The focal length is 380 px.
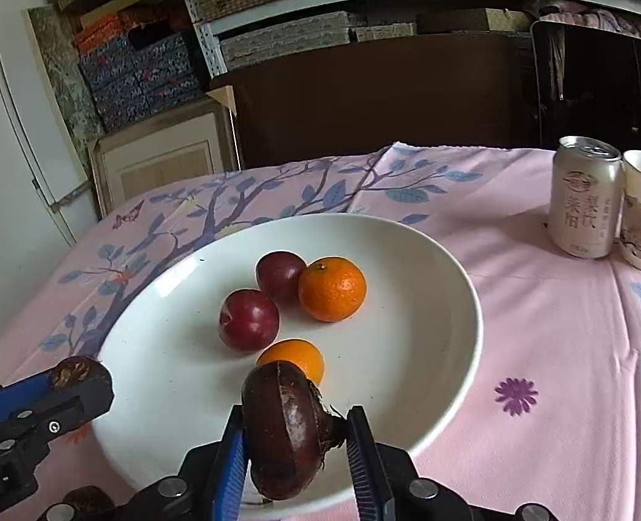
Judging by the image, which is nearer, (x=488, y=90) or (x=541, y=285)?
(x=541, y=285)

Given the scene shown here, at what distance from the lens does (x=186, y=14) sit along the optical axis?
1098 millimetres

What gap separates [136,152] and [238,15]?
0.595m

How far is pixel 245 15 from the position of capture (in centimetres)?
94.2

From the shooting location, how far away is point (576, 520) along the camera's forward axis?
11.5 cm

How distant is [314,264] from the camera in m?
0.249

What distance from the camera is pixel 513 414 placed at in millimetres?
174

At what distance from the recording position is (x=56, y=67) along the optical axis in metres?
1.084

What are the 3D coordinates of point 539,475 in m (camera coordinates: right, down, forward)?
(0.111, 0.100, 0.142)

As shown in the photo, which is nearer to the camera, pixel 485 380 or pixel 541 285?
pixel 485 380

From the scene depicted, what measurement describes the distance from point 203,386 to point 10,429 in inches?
5.73

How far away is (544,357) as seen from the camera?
0.198 meters

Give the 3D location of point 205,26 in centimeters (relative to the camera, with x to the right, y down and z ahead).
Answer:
(-33.8, -74.8, 98.4)

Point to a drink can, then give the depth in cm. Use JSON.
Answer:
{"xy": [586, 198], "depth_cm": 23.7}

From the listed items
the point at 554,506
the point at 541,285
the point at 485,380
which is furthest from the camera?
the point at 541,285

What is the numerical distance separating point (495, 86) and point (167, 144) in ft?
3.327

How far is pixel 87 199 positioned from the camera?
131.8 centimetres

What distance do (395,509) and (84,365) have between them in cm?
16.1
